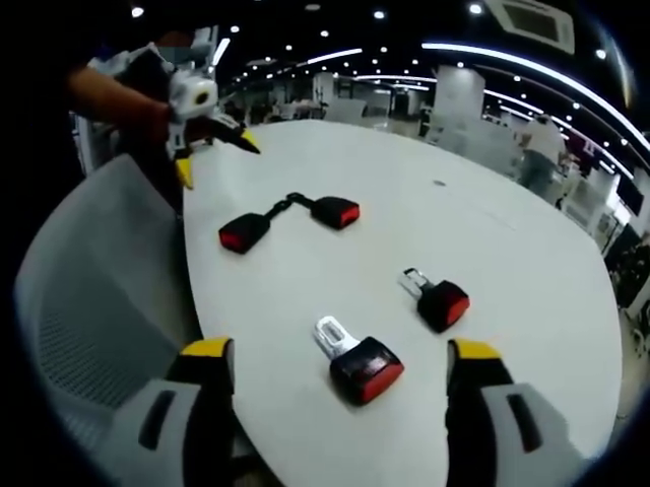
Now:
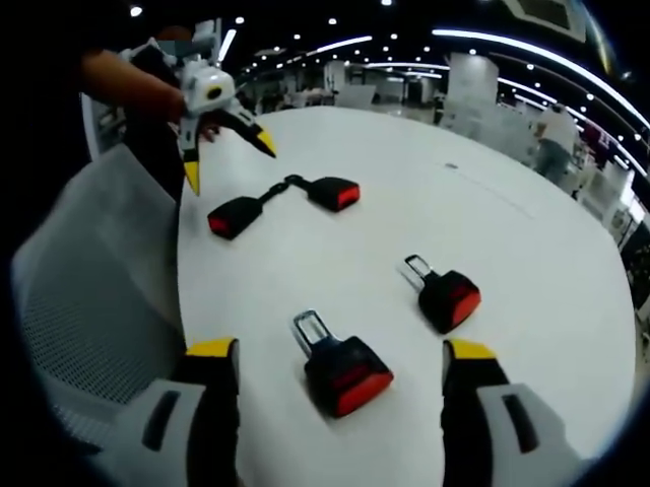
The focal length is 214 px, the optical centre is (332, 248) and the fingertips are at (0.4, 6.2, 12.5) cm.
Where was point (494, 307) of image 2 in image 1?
[481, 311]
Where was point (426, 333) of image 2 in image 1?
[425, 333]
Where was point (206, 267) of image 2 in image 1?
[221, 280]
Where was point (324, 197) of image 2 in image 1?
[327, 215]
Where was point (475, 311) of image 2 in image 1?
[465, 314]
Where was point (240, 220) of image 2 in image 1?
[250, 236]
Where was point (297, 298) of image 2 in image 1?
[310, 307]
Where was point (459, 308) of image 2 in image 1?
[452, 312]
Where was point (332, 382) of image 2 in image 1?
[354, 375]
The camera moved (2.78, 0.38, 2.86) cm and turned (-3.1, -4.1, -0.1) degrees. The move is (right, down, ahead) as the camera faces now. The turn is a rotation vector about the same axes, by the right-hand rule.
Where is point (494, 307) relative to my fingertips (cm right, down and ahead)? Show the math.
Same point in image 1: (481, 311)
Lens distortion: too large to triangulate
Depth by eye ~ 17.1 cm
Right of the camera ~ 17.0 cm
Down from the camera ~ 6.2 cm
Offset = (right, down, depth) - fingertips = (17.0, 6.2, 17.1) - (0.4, 6.2, 12.5) = (16.6, 0.0, 4.6) cm
If I closed now, would that point be between the fingertips? no
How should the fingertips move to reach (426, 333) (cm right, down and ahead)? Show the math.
Same point in image 1: (425, 333)
Lens distortion: too large to triangulate
Depth by eye ~ 16.1 cm
Right of the camera ~ 8.1 cm
Down from the camera ~ 7.3 cm
Offset = (right, down, depth) - fingertips = (8.1, 7.3, 16.1) - (0.4, 6.2, 12.5) = (7.7, 1.1, 3.6) cm
If I closed now, would that point be between the fingertips? no
